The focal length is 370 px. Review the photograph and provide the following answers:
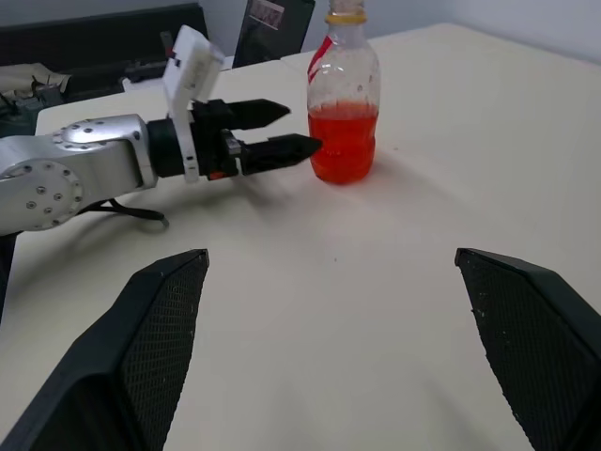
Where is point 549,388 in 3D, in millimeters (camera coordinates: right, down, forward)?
(46, 29, 66)

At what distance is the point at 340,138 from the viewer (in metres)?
0.318

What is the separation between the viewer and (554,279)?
7.4 centimetres

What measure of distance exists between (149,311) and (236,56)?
1.082 meters

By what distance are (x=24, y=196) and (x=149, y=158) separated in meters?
0.088

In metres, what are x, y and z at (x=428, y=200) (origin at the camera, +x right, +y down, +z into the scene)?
(0.116, -0.022, 0.321)

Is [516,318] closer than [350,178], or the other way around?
[516,318]

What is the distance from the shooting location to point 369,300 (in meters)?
0.244

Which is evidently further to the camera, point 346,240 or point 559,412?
point 346,240

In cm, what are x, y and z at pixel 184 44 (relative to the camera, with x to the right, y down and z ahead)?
(-7.9, -12.9, 26.2)

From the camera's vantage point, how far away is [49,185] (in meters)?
0.251

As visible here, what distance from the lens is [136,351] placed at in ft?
0.200

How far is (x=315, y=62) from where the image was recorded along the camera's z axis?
293mm

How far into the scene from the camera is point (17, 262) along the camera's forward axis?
296mm

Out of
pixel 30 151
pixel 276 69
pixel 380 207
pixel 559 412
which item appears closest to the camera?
pixel 559 412

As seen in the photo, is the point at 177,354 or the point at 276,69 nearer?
the point at 177,354

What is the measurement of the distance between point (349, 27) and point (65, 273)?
0.939 feet

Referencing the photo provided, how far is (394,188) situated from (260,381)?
21.0cm

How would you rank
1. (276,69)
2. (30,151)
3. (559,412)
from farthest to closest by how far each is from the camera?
(276,69)
(30,151)
(559,412)

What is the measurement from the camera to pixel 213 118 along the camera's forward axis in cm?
29.2

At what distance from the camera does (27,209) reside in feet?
0.820

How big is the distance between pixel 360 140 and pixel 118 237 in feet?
0.729

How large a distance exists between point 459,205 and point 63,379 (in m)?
0.315
